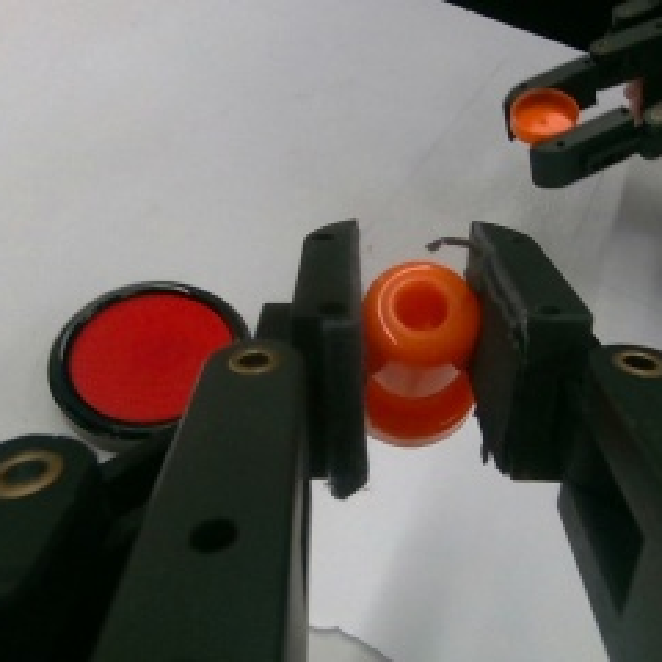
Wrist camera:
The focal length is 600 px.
If a person has spotted the orange cap @ x=544, y=108, is looking rightward in the picture the right advice for finding the orange knob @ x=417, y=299?
1: yes
2: no
-> 2
Which direction should the orange cap @ x=544, y=108 be pushed, toward the camera or away from the camera, so it ends up the same distance from the lens as the orange knob?
1: away from the camera
2: toward the camera
-> 2
Were the orange cap @ x=544, y=108 exchanged with an item placed at the very middle of the picture, in which direction, right or left, would the item be carried?
1: left
2: right
-> 2
Someone says the orange knob is farther from the camera than the orange cap @ x=544, y=108. Are they right?
1: yes
2: no
-> 2
